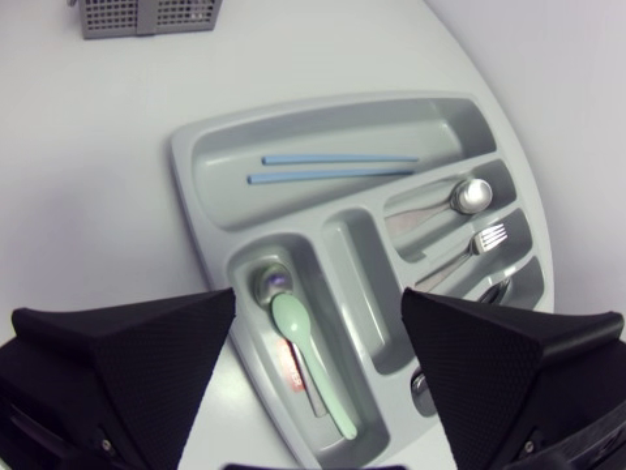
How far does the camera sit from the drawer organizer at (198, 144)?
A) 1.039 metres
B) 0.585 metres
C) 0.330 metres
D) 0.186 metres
D)
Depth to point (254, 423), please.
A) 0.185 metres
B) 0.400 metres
A)
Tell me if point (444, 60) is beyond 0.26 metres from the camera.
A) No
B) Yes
B)
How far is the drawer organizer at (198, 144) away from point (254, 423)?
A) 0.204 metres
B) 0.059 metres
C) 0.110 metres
A)
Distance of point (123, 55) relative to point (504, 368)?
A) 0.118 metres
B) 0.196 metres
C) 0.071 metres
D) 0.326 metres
D)
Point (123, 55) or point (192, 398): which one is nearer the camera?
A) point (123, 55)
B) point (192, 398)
B)
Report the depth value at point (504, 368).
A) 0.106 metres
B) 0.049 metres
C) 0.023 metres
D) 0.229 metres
B)
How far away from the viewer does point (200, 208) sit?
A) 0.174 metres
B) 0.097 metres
A)
